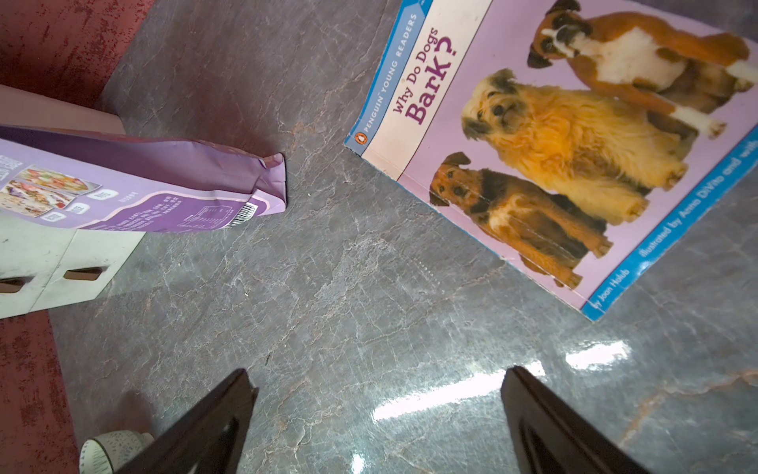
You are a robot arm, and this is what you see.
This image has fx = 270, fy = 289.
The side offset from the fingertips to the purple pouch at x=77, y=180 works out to 7.1 inches left.
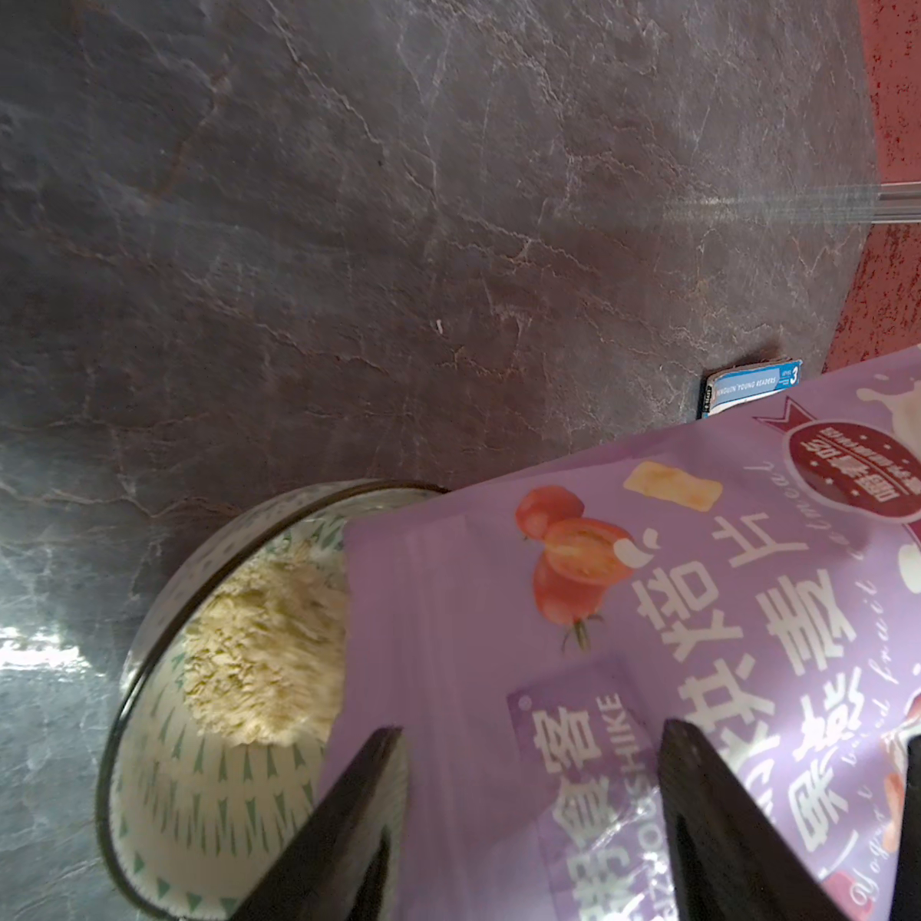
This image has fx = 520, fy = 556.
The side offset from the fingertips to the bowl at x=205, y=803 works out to 3.5 inches left.
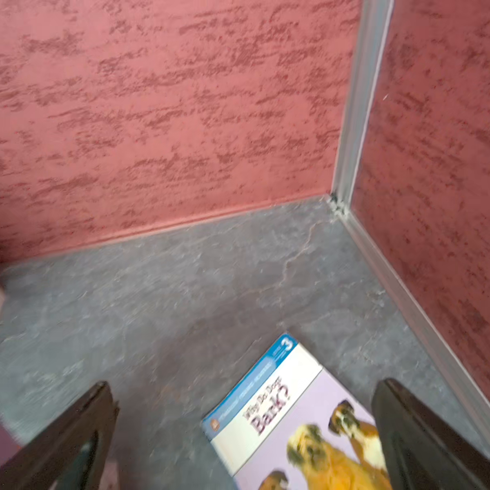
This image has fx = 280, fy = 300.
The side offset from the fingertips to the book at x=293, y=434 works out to 2.3 inches right.
